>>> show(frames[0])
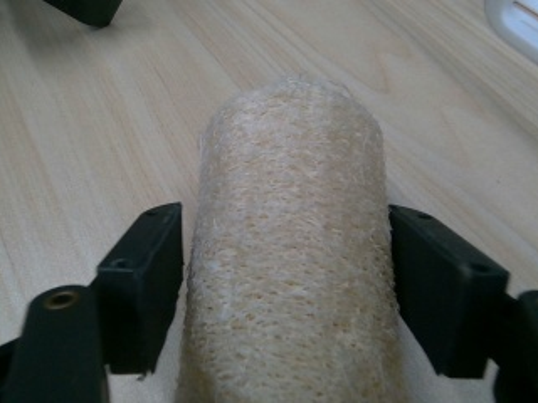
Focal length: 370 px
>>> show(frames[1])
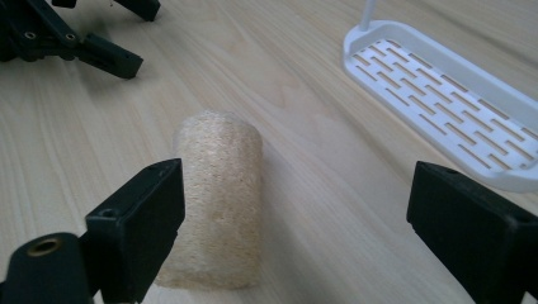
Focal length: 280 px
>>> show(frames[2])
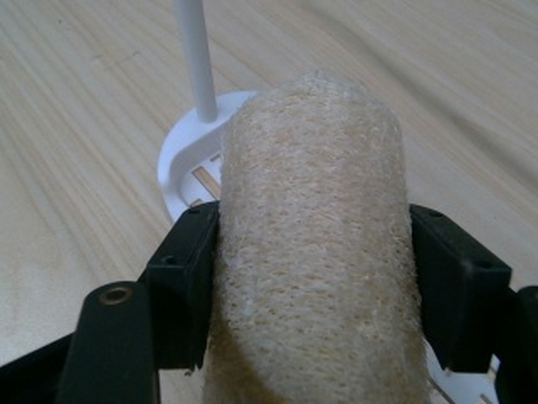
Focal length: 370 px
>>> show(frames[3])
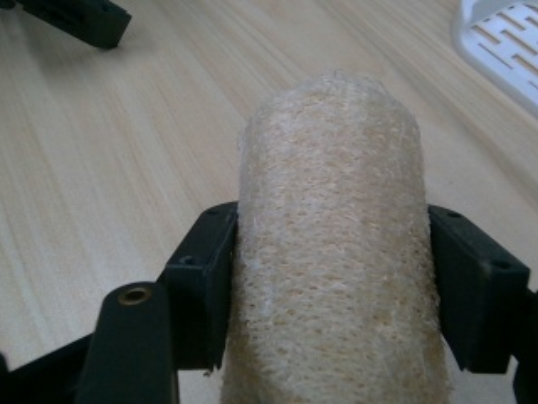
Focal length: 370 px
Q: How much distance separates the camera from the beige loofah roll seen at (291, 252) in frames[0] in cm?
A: Around 6.3 cm.
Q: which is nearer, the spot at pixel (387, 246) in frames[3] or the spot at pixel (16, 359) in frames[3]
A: The spot at pixel (387, 246) in frames[3].
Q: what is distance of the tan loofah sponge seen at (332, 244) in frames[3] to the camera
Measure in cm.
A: Around 6.1 cm.
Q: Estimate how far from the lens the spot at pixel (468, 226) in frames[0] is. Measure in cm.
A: Around 12.4 cm.
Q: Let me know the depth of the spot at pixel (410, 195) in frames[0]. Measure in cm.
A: Around 12.9 cm.
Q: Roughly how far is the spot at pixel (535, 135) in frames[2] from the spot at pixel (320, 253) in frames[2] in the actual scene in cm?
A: Around 15.4 cm.
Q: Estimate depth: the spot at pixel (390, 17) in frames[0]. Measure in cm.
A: Around 17.0 cm.
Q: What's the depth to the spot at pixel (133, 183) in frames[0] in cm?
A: Around 13.1 cm.
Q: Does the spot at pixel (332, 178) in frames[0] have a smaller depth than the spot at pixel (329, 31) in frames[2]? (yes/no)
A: Yes.
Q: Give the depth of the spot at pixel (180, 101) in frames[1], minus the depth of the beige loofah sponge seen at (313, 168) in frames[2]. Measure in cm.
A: 15.0 cm.
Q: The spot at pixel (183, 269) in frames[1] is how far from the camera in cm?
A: Around 10.7 cm.
